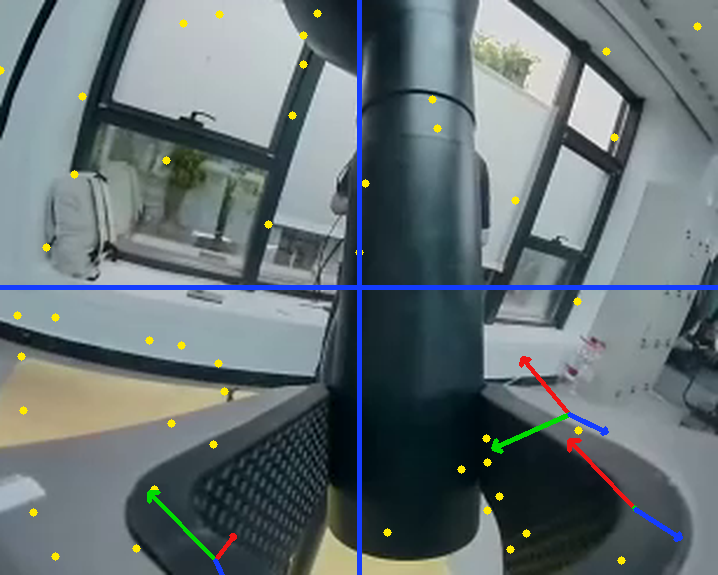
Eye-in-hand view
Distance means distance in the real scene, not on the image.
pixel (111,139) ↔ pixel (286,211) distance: 0.92 m
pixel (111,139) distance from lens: 1.39 m
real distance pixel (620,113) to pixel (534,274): 1.64 m
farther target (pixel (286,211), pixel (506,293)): Pixel (506,293)
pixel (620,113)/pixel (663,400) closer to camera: Pixel (620,113)
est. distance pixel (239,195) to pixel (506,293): 2.02 m
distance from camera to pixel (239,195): 1.69 m
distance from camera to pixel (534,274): 2.63 m
